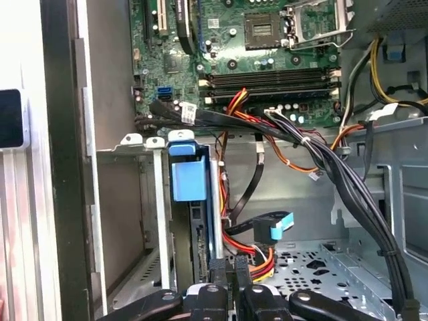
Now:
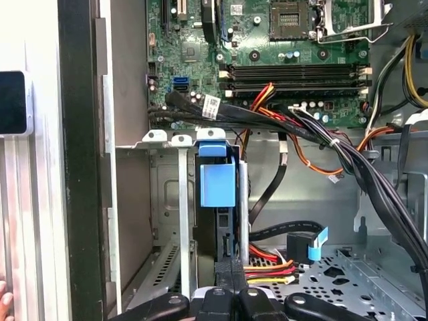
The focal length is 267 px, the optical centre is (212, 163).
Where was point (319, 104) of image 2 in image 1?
[294, 106]
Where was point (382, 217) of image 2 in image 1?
[347, 205]
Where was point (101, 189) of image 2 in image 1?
[84, 188]
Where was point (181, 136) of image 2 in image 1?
[155, 138]
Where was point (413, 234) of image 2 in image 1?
[377, 220]
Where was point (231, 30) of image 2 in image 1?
[208, 42]
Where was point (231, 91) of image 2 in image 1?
[210, 98]
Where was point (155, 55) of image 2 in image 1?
[140, 68]
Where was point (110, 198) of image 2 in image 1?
[92, 197]
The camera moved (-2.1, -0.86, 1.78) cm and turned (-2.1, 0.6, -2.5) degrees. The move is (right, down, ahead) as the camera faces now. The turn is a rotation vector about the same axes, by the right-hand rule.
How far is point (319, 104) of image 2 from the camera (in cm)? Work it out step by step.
In image 1: (294, 106)
Lens distortion: small
With the camera's turn undone = (294, 106) rotated by (2.1, -0.6, 2.5) degrees = (294, 99)
Parallax in x = 294 - 319 = -25 px
Pixels from centre = 294 - 212 = 82 px
Depth = (focal length * move right - pixels from centre * move ahead) / parallax = (267 * (-2.1) - 82 * 1.78) / (-25) = (-560.7 - 145.96) / (-25) = -706.66 / (-25) = 28.3 cm
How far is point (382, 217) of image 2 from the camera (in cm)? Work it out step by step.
In image 1: (347, 205)
Lens distortion: small
With the camera's turn undone = (347, 205) rotated by (2.1, -0.6, 2.5) degrees = (341, 201)
Parallax in x = 341 - 382 = -41 px
Pixels from centre = 341 - 212 = 129 px
Depth = (focal length * move right - pixels from centre * move ahead) / parallax = (267 * (-2.1) - 129 * 1.78) / (-41) = (-560.7 - 229.62) / (-41) = -790.32 / (-41) = 19.3 cm
